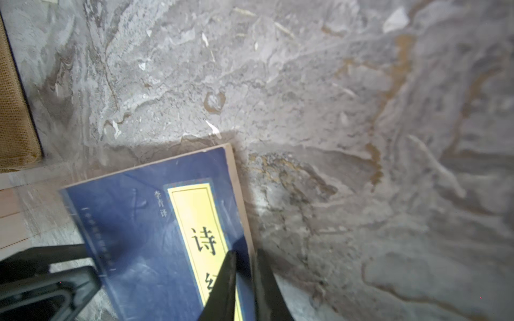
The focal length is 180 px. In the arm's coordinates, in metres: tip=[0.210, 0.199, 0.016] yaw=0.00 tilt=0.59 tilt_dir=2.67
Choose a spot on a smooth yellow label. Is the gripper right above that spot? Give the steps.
Smooth yellow label: pixel (191, 198)
Where the gripper would land: (248, 260)
Error right in the picture ≈ -0.029 m
Error up in the picture ≈ 0.029 m
Picture right, in the arm's axes = (cos(yaw), sin(yaw)) = (cos(0.00), sin(0.00)) = (1.000, 0.000)
Picture up, in the arm's axes = (-sin(yaw), cos(yaw)) = (0.000, 1.000)
Move = error right × picture right + error up × picture up = -0.029 × (1.000, 0.000) + 0.029 × (0.000, 1.000) = (-0.029, 0.029) m
New position = tip + move = (0.210, 0.199) + (-0.029, 0.029) = (0.181, 0.228) m
Distance to move = √((-0.029)² + 0.029²) = 0.041 m
Lined up (within 0.02 m)? 0.041 ≥ 0.02, so no
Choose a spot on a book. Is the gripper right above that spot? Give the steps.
Book: pixel (159, 215)
Where the gripper would land: (248, 260)
Error right in the picture ≈ -0.053 m
Error up in the picture ≈ 0.015 m
Picture right, in the arm's axes = (cos(yaw), sin(yaw)) = (cos(0.00), sin(0.00)) = (1.000, 0.000)
Picture up, in the arm's axes = (-sin(yaw), cos(yaw)) = (0.000, 1.000)
Move = error right × picture right + error up × picture up = -0.053 × (1.000, 0.000) + 0.015 × (0.000, 1.000) = (-0.053, 0.015) m
New position = tip + move = (0.210, 0.199) + (-0.053, 0.015) = (0.157, 0.214) m
Distance to move = √((-0.053)² + 0.015²) = 0.055 m
Lined up (within 0.02 m)? 0.055 ≥ 0.02, so no
